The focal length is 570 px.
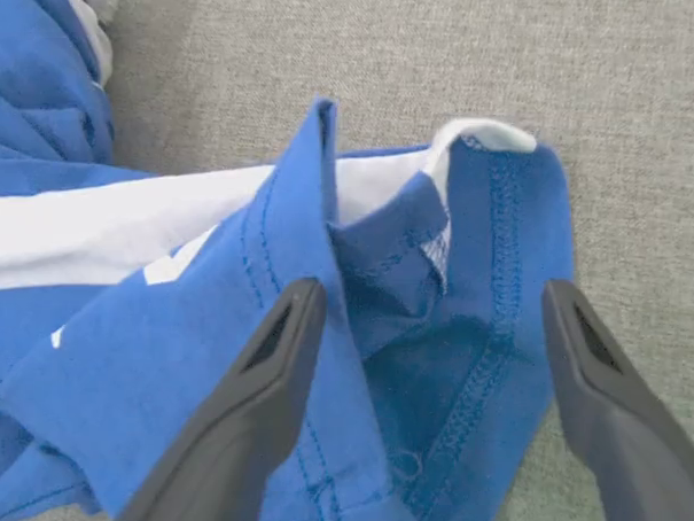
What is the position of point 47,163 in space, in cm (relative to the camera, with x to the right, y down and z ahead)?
(-7.8, -2.6, 15.9)

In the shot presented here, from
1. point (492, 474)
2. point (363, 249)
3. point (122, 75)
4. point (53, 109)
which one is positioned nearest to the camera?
point (363, 249)

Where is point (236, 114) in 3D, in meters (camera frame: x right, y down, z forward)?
(-0.035, -0.047, 0.187)

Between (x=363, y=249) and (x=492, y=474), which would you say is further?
(x=492, y=474)

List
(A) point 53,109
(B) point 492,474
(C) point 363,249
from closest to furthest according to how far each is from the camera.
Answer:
1. (C) point 363,249
2. (B) point 492,474
3. (A) point 53,109

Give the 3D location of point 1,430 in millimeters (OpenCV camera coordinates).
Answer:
(-93, 46, 171)

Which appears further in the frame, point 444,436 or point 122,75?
point 122,75

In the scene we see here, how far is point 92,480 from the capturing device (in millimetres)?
140

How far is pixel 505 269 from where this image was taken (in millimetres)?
137

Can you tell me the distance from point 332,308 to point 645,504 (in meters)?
0.061

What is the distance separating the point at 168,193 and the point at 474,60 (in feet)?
0.303

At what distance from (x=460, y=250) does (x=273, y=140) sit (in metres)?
0.072

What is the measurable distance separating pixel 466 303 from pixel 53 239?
0.101 m

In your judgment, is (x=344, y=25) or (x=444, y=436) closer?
(x=444, y=436)

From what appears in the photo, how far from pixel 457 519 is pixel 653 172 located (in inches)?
3.81

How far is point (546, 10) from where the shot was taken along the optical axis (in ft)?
0.516

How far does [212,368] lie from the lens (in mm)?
122

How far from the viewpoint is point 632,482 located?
6.6cm

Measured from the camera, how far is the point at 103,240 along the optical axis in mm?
143

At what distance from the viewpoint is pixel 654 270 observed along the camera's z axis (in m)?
0.128

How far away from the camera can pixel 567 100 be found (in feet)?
0.482

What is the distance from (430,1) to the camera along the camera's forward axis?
0.173 m

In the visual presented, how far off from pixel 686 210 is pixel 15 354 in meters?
0.171
